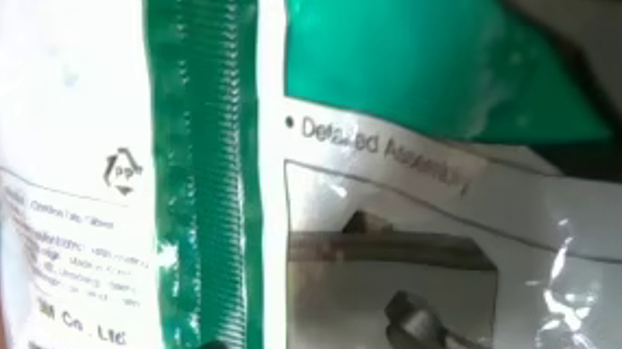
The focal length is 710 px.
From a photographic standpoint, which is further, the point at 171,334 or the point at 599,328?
the point at 171,334

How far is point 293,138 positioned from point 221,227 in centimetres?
2.2

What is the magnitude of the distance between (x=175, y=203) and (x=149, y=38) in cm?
2.5

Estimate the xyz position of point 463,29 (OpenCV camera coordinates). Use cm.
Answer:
(1.6, -1.6, 7.4)

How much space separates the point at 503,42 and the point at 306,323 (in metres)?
0.053

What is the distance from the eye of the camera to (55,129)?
122 mm

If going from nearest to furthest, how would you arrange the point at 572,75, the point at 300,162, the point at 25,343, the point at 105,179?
the point at 572,75
the point at 300,162
the point at 105,179
the point at 25,343

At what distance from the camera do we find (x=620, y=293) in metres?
0.076

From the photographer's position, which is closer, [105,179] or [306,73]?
[306,73]

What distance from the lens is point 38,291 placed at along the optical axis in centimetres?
14.0

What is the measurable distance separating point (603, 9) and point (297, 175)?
46 mm

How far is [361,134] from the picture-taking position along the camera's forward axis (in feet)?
0.286

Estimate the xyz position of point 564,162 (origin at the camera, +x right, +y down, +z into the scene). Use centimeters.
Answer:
(2.7, -0.1, 7.3)

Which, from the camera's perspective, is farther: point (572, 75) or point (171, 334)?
point (171, 334)

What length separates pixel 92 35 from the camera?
109 millimetres

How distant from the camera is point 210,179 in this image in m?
0.106

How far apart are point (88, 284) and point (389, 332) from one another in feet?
0.191

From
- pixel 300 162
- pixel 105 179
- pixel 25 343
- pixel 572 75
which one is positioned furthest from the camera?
pixel 25 343

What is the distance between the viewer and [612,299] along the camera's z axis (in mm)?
77

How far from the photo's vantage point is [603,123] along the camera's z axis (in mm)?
69

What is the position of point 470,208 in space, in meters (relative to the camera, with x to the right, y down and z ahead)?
(0.019, 0.004, 0.082)

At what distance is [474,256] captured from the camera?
84mm
